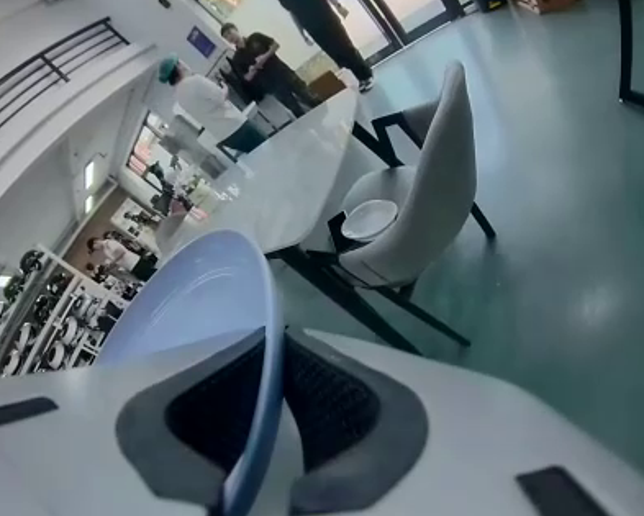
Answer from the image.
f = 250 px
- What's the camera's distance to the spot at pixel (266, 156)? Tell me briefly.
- It's about 0.88 m away.
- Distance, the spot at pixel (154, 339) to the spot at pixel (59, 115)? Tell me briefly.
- They're about 3.53 m apart.
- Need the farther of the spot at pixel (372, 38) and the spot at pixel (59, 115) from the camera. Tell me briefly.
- The spot at pixel (372, 38) sits farther back.
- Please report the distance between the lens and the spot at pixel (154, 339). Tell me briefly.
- It's 0.17 m away.
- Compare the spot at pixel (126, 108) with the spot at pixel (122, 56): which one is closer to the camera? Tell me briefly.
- the spot at pixel (122, 56)
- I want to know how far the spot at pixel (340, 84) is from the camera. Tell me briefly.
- Looks like 2.51 m.
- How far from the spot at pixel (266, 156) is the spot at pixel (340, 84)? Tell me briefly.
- Best guess: 2.37 m.
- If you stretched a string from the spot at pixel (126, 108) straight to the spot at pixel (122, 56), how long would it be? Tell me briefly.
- Around 1.83 m.
